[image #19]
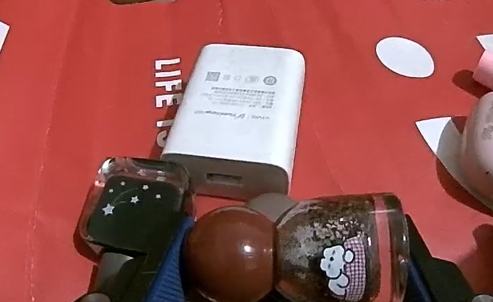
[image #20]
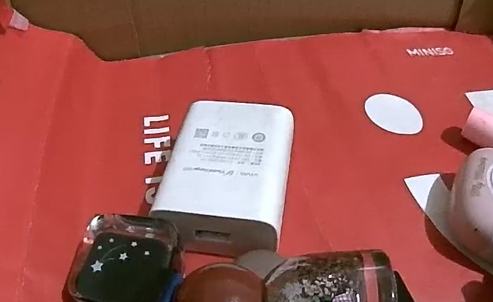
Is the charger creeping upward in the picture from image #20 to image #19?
yes
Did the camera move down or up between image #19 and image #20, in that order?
up
